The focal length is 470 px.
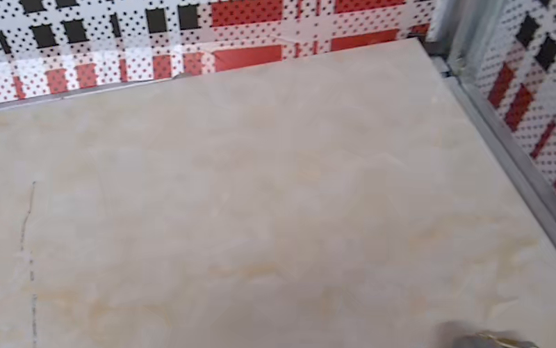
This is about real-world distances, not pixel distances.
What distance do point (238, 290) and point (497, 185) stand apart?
207mm

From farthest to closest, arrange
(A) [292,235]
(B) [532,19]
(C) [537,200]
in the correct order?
(B) [532,19], (C) [537,200], (A) [292,235]

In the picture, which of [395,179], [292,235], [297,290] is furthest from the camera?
[395,179]

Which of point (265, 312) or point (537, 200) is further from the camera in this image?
point (537, 200)

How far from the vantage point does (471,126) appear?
1.393ft

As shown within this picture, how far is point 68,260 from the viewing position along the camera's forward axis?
31.7cm

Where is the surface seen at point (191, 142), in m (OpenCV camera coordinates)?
(-0.076, -0.024, 0.403)

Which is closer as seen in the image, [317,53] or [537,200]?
[537,200]

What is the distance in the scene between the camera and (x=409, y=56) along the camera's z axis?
0.481m

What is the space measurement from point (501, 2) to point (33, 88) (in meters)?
0.441

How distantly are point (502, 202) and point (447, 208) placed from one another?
39 mm

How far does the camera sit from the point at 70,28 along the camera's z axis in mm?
441

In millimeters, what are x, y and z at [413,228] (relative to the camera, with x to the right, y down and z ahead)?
(91, 39, 352)

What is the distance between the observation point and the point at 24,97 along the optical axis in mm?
456

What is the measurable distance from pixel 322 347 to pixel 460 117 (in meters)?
0.232

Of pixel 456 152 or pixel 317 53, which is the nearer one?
pixel 456 152

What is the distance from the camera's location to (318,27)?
1.617 feet

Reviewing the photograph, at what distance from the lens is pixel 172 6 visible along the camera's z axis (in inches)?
17.78

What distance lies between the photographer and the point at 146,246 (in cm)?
33.0

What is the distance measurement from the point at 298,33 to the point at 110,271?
0.956 feet

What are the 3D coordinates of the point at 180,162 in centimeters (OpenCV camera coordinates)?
(-8.3, -0.8, 38.6)

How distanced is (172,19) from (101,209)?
197mm

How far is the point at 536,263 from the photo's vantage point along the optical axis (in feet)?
1.109
